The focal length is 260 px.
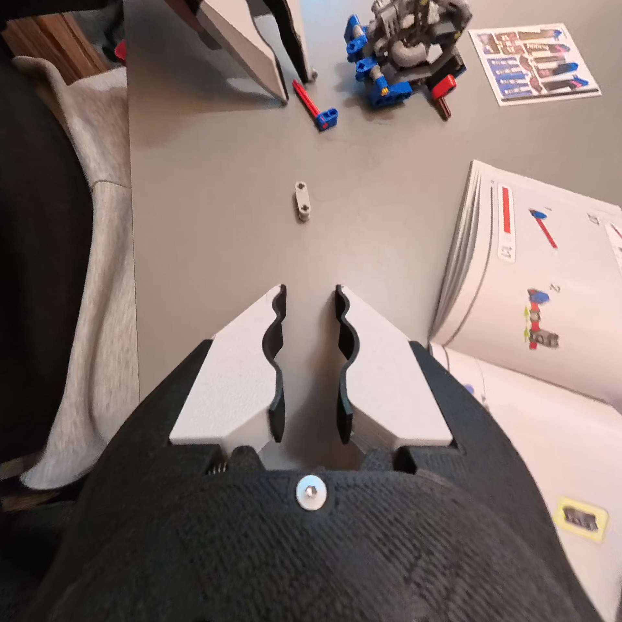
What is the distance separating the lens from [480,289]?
0.138m

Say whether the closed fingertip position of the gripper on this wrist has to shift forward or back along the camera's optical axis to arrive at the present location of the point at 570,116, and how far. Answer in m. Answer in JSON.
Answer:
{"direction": "forward", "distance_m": 0.045}

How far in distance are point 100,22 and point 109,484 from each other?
5.857 ft

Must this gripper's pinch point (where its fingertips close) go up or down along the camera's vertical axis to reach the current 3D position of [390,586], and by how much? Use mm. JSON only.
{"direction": "down", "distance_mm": 56}

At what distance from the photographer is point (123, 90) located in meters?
0.267

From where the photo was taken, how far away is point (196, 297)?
0.504 ft

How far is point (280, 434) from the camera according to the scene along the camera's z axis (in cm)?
8.2

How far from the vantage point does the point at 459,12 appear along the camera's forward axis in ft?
0.543

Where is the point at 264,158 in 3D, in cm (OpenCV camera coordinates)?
(-3.2, -10.5, 17.9)

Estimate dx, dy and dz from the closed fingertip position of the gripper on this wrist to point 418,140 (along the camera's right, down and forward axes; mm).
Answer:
(77, -108, 35)

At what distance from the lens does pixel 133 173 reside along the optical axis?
6.79 inches

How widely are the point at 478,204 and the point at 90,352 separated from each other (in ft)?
0.931

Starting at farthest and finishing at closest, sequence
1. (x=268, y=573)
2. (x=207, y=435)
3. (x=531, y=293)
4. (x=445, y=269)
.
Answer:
(x=445, y=269) → (x=531, y=293) → (x=207, y=435) → (x=268, y=573)

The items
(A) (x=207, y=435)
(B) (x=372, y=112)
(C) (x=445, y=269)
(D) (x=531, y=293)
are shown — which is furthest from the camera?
(B) (x=372, y=112)

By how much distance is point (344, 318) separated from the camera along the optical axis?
104 millimetres

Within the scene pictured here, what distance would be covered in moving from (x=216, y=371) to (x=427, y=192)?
17.6 cm

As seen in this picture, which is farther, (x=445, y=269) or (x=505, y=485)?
(x=445, y=269)

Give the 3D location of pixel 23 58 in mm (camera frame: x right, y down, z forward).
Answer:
(-259, -228, 235)

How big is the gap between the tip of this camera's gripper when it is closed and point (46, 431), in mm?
206

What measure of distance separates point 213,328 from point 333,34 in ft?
0.824

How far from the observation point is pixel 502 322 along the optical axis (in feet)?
0.450

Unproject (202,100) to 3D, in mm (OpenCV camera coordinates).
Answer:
(-78, -152, 189)

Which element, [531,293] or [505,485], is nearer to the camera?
[505,485]

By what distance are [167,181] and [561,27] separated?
0.347 m

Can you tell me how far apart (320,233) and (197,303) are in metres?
0.087

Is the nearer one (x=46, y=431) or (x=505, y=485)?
(x=505, y=485)

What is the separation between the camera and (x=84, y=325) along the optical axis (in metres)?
0.187
